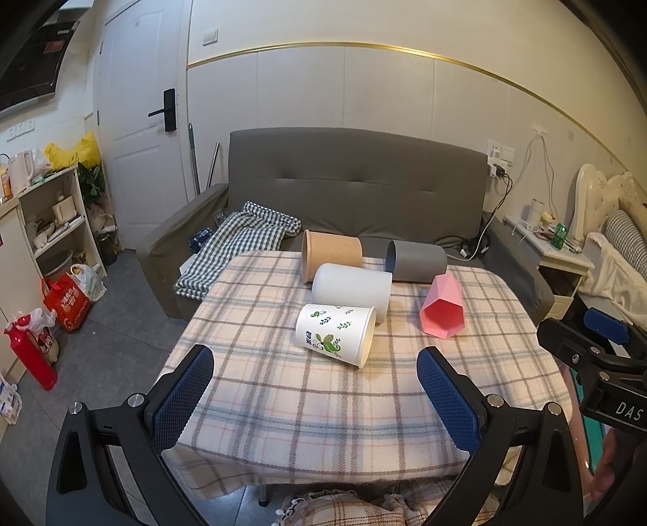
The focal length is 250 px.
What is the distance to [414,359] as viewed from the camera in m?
0.287

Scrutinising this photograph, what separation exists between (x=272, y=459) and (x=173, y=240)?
0.812 metres

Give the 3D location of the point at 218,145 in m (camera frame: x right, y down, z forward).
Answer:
(-0.478, -0.661, 1.058)

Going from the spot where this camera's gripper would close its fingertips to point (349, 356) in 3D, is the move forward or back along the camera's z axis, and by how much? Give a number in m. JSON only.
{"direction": "forward", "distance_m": 0.113}

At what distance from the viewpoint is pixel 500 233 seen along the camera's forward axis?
79.6 centimetres

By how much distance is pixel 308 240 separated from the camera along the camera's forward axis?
0.374 meters

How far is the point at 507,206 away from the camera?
3.175 feet

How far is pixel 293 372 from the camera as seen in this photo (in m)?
0.272

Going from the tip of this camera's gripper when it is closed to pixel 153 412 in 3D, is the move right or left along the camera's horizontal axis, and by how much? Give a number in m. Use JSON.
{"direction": "left", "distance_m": 0.051}

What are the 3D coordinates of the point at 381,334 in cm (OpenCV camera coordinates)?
(9.2, 7.8, 32.4)

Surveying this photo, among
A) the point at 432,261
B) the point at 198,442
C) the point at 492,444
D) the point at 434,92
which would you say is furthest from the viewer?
the point at 434,92

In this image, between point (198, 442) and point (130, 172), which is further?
point (130, 172)

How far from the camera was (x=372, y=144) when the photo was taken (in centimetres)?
87.0

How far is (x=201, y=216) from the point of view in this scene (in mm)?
938

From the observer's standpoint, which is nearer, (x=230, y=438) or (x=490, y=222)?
(x=230, y=438)

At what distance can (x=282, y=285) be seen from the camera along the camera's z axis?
411mm

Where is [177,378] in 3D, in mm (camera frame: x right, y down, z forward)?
(-50, 37, 76)

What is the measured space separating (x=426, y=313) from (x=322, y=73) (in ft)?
3.460

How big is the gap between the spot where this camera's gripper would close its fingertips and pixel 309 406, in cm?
14.6

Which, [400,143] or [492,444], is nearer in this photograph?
[492,444]

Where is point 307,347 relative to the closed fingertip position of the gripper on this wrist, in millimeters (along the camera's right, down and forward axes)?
(-7, 48, 155)

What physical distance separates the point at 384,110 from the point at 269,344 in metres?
1.039

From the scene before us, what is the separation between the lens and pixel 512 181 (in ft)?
2.906

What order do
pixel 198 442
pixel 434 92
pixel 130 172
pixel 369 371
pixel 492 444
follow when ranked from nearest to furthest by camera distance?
pixel 492 444 → pixel 198 442 → pixel 369 371 → pixel 434 92 → pixel 130 172

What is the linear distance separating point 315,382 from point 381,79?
1128 mm

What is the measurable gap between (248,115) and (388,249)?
38.62 inches

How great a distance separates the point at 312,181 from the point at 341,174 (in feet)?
0.404
